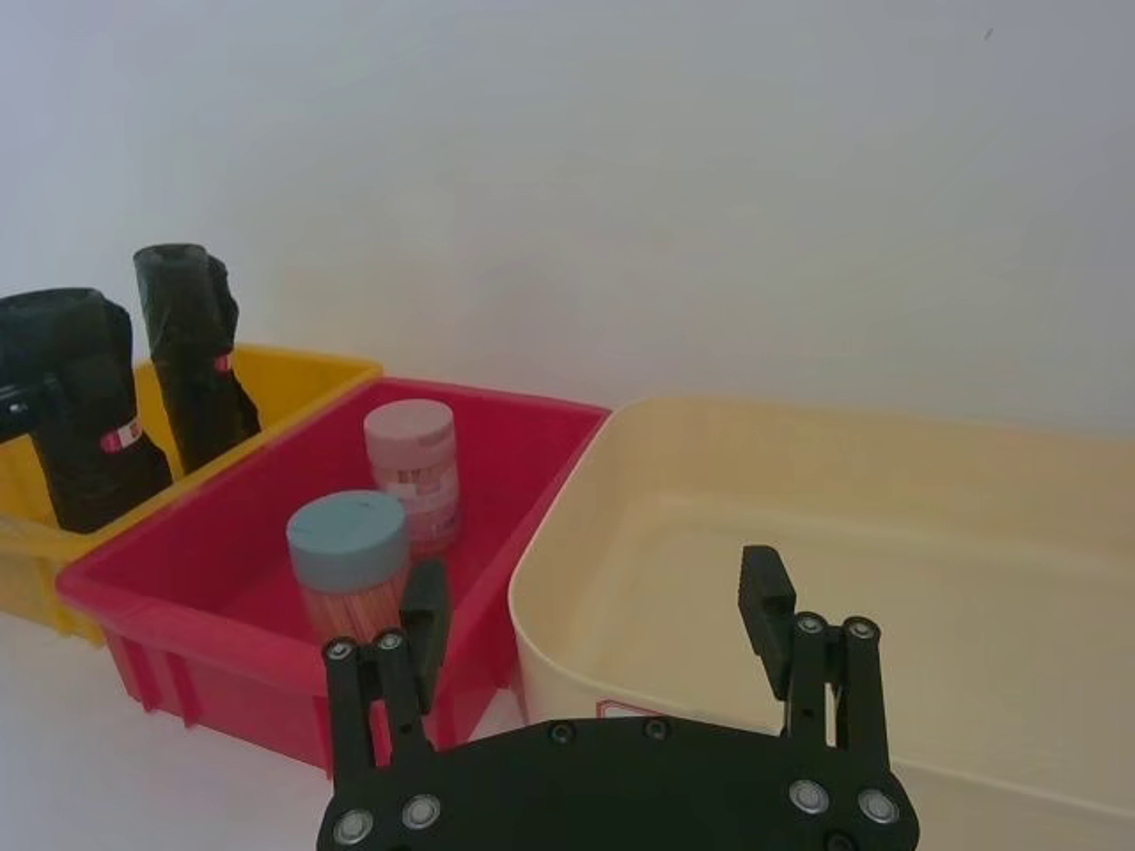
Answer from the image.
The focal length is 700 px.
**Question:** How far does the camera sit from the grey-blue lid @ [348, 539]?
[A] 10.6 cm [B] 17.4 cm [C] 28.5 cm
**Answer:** C

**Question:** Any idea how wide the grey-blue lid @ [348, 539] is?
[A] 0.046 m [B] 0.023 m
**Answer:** A

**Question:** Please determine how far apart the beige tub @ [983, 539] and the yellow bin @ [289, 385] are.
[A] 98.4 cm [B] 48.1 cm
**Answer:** B

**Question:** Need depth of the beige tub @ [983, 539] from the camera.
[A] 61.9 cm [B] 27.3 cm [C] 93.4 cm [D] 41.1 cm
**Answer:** D

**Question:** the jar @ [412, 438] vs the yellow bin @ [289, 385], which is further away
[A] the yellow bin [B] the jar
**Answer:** A

